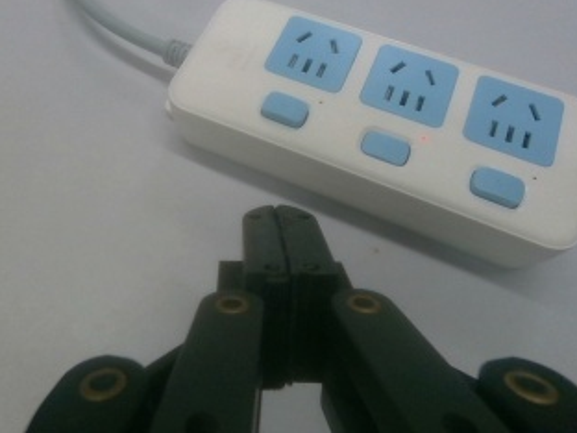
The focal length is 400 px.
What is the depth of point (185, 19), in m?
0.22
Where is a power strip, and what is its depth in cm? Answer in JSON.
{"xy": [392, 119], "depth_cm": 15.8}
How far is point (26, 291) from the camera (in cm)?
16.6
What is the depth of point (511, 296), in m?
0.16
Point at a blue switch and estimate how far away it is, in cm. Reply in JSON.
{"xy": [387, 148], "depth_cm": 15.3}
